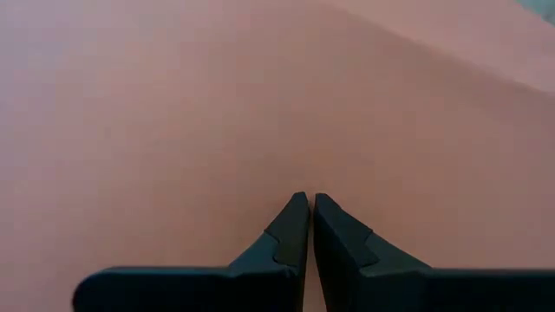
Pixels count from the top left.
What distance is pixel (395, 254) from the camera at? 6.2 cm.
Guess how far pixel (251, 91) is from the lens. 10.3 cm.
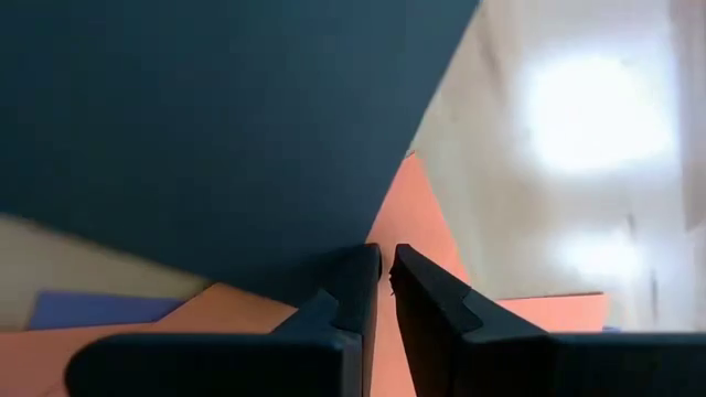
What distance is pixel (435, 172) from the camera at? 11.4 cm.
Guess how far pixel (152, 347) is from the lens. 3.3 cm.
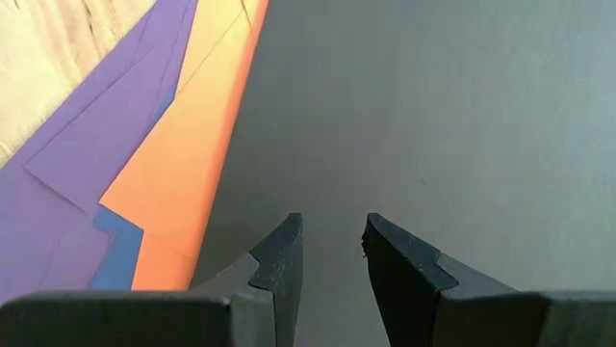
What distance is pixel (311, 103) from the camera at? 12.9 cm.
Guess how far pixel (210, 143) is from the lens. 11.9 cm.
